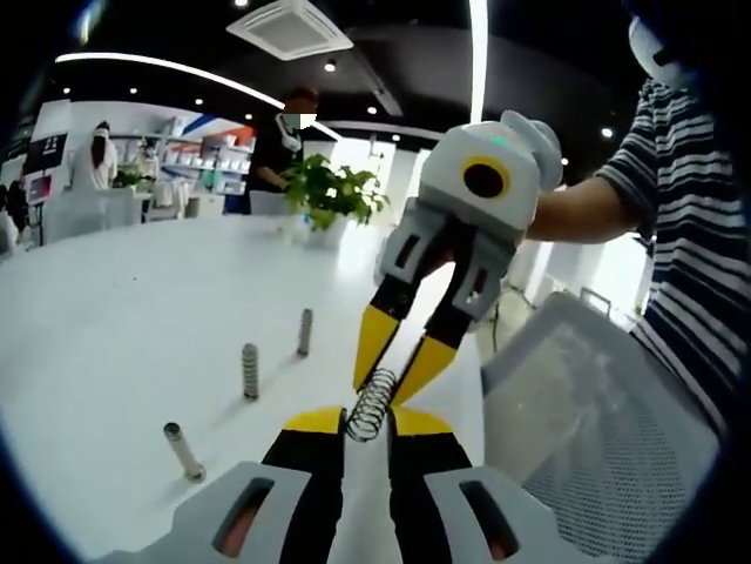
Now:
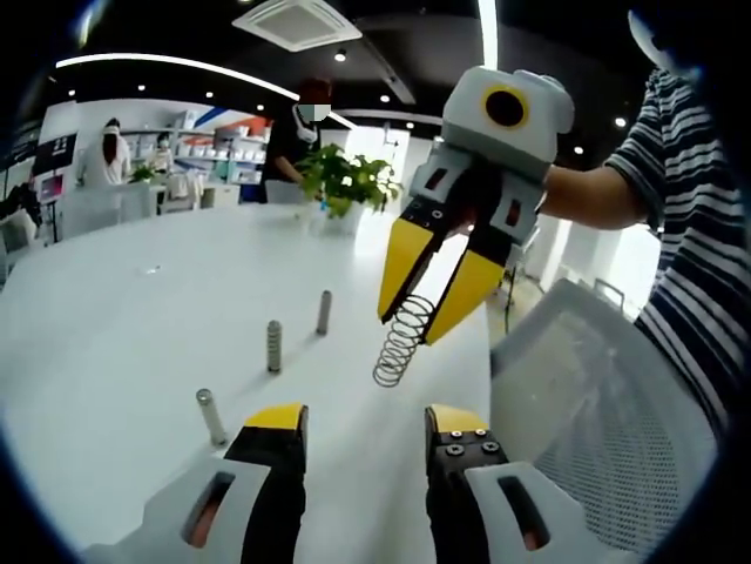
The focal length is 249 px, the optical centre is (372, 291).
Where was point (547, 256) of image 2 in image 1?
[531, 267]
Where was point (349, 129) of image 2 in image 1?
[334, 141]
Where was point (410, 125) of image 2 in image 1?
[396, 137]
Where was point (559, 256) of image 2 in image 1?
[543, 266]
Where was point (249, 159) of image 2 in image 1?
[235, 169]
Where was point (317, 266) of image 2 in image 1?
[299, 280]
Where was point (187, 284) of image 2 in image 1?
[164, 299]
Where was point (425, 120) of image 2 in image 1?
[411, 133]
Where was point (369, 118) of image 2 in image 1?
[355, 129]
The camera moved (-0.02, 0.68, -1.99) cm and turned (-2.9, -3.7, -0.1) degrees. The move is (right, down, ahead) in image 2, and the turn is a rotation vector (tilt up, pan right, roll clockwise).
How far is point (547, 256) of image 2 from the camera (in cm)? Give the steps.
Match in image 1: (531, 267)
Lens distortion: too large to triangulate
Estimated depth ≈ 393.5 cm
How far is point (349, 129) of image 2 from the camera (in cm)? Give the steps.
Match in image 1: (334, 141)
Lens distortion: too large to triangulate
Estimated depth ≈ 473.9 cm
